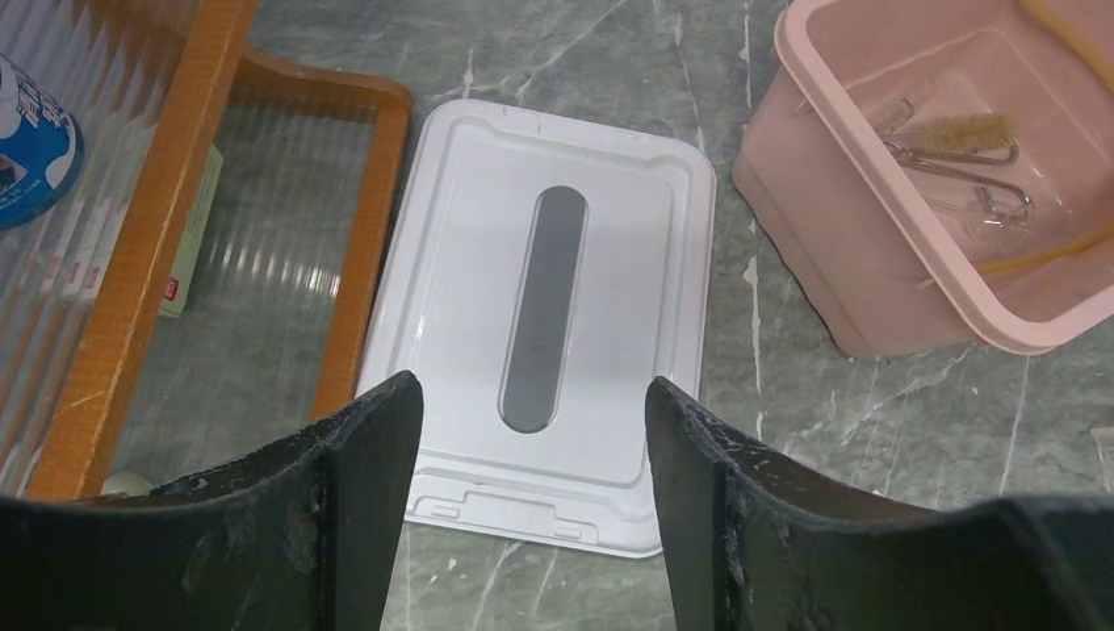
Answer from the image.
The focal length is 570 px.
If the camera pans steadily, which direction, right or left, makes the tan tube drop out of view soonest?
=> left
Should I tell a person facing the camera to turn to their left from the tan tube to find the white lid?
=> no
